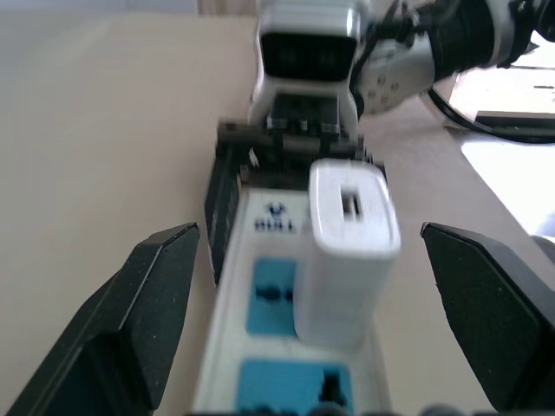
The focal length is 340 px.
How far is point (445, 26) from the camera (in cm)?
22.5
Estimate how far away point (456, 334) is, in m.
0.085
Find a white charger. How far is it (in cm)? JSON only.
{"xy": [353, 237], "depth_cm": 8.9}
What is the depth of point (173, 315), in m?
0.081
